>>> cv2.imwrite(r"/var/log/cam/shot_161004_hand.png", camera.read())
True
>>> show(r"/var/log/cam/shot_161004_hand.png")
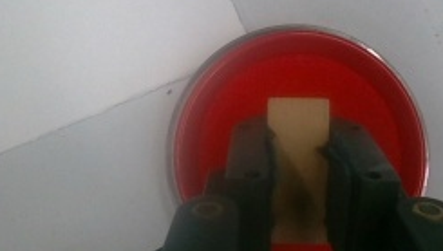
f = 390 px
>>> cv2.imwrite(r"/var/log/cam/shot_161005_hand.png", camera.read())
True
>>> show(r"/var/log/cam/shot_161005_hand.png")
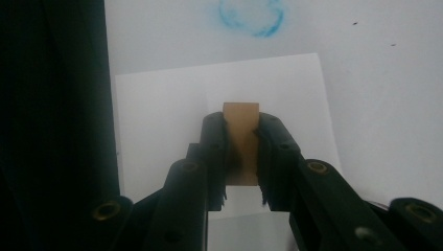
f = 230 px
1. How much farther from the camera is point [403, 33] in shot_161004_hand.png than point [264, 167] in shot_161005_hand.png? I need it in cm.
4.3
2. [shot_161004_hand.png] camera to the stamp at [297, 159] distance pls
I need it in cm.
9.6
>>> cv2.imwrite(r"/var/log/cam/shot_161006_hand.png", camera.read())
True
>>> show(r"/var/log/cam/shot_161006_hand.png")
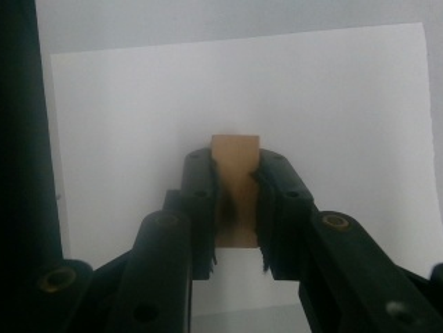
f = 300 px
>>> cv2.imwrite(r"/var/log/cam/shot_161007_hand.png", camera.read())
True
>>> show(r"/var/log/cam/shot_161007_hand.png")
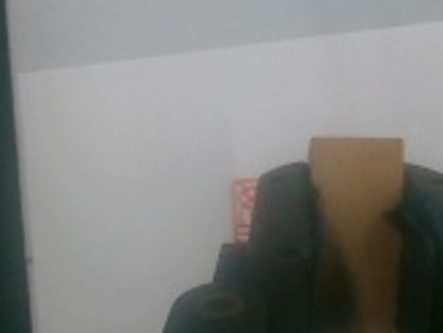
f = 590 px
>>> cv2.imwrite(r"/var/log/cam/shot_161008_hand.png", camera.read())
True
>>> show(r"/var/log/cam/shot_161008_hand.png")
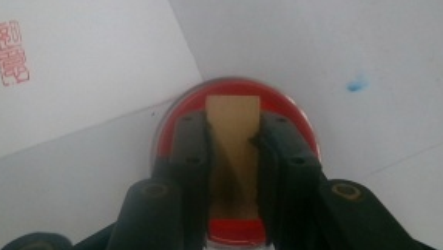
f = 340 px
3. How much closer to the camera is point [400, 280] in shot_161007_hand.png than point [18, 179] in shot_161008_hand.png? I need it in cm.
5.4
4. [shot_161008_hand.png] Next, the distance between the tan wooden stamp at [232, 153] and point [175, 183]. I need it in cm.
2.8
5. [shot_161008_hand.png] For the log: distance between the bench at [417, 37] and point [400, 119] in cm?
4.9
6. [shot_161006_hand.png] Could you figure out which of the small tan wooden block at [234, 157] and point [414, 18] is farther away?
point [414, 18]
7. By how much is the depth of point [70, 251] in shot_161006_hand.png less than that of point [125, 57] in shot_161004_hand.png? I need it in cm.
2.0
